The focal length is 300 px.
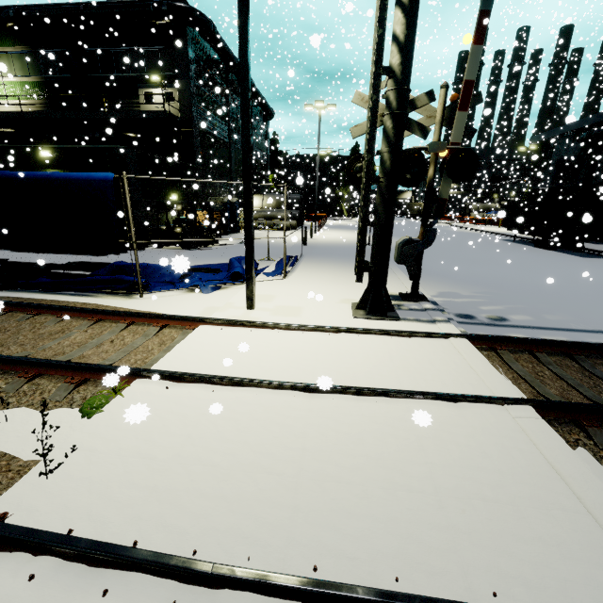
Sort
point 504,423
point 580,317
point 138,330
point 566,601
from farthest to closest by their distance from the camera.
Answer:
point 580,317, point 138,330, point 504,423, point 566,601

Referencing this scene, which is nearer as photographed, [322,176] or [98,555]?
[98,555]

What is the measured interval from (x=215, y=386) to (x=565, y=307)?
10333 mm

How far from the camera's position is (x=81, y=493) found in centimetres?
261

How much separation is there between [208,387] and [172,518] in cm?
183

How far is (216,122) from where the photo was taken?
25469mm

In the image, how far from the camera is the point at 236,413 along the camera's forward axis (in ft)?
12.1

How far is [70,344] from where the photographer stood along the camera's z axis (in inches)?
215

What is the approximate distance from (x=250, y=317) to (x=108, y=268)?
21.3 feet

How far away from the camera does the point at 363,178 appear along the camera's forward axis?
268 inches

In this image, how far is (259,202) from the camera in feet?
117

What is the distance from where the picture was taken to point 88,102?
22.2m

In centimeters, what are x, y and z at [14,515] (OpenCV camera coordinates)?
(-230, 171, 241)

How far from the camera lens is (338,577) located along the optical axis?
2.07m

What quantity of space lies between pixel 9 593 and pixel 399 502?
280 cm

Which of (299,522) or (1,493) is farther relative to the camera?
(1,493)

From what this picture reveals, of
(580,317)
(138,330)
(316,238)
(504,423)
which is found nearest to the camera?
(504,423)

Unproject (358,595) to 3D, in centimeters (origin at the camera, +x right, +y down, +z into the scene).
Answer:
(36, 184, 188)

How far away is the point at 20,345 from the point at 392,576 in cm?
657

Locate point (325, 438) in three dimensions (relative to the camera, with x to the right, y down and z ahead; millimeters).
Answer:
(263, 1503, 3307)

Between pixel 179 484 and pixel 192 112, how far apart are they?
25077mm

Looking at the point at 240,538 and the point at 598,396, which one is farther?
the point at 598,396

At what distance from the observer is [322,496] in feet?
8.72
